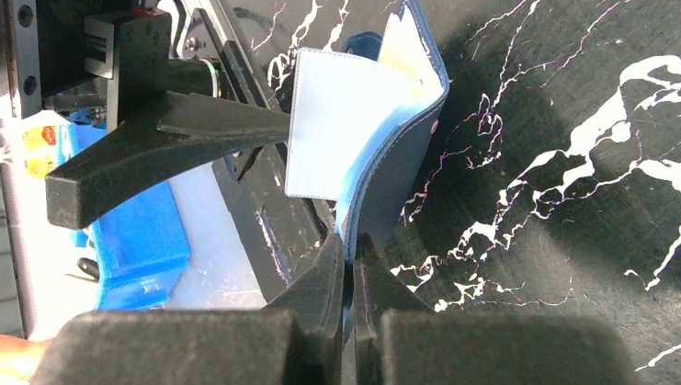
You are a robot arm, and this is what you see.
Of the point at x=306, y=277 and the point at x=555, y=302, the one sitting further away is the point at x=555, y=302.
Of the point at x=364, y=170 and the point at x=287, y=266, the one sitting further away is the point at x=287, y=266.
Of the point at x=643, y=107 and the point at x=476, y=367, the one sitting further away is the point at x=643, y=107.
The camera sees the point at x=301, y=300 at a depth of 82 millimeters.
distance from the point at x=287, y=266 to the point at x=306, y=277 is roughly 282 millimeters
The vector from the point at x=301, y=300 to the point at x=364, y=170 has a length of 57 millimeters.
